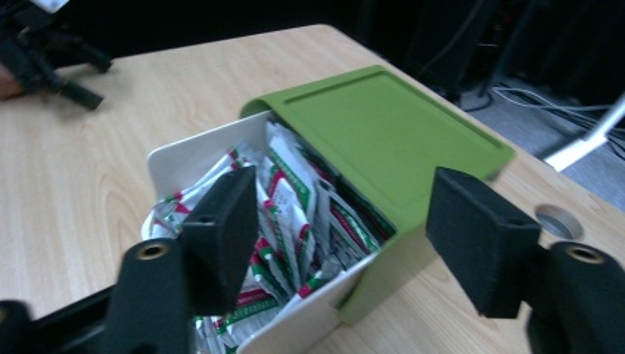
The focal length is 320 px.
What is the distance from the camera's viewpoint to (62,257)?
0.872ft

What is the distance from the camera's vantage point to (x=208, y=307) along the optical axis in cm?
7.4

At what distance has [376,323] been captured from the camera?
0.25m

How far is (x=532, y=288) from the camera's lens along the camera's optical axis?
67 mm

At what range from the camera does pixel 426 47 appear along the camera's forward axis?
1.51 metres

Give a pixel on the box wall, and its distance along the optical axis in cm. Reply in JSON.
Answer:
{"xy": [192, 151], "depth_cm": 22.2}

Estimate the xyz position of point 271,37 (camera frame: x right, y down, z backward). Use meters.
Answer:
(-0.078, -0.269, -0.619)

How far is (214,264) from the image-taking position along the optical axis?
7.1cm

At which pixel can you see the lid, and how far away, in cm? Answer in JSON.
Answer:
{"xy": [376, 117], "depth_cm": 23.5}

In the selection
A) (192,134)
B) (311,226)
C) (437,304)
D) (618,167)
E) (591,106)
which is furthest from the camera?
(591,106)

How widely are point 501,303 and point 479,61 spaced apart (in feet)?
6.13

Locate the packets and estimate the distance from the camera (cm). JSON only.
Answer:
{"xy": [291, 192], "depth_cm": 21.1}

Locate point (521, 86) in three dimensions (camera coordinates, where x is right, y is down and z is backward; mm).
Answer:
(1244, -537, -1892)

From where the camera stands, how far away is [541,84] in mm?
1909

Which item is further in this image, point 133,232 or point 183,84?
point 183,84

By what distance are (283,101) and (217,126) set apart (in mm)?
207

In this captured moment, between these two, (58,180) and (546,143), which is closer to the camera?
(58,180)

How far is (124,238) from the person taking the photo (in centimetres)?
28.4

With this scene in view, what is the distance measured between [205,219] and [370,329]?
8.72 inches

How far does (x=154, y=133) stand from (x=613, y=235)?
0.53m
